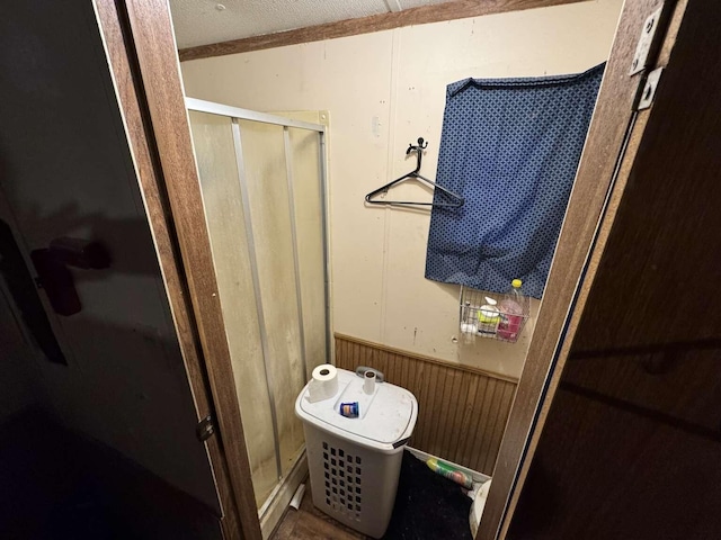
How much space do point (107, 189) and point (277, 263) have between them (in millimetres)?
818

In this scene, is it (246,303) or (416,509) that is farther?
(416,509)

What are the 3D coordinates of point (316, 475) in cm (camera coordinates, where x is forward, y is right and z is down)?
(138, -22, 99)

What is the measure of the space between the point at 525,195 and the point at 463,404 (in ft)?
3.54

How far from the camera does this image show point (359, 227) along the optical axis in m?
1.45

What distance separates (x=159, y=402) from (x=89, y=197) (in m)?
0.44

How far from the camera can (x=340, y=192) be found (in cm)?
144

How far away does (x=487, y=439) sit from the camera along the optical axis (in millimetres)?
1502

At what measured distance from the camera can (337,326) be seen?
1690mm

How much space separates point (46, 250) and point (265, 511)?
144cm

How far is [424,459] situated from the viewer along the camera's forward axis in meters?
1.68

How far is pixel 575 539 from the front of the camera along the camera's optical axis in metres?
0.48

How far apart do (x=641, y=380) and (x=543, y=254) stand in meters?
0.90

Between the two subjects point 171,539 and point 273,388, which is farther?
point 273,388

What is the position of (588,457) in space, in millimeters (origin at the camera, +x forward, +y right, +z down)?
(419, 336, 276)

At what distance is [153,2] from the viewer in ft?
1.43

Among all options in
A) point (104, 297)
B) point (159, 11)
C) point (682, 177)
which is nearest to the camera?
point (682, 177)

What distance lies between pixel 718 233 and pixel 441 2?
121cm

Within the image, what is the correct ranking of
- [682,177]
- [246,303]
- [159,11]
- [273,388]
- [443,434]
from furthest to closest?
[443,434] → [273,388] → [246,303] → [159,11] → [682,177]

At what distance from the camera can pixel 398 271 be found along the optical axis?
1441 millimetres

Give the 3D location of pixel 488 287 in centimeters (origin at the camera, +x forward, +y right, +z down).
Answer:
(128, 57, 8)

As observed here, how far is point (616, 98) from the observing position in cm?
37

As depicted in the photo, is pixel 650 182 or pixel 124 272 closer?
pixel 650 182
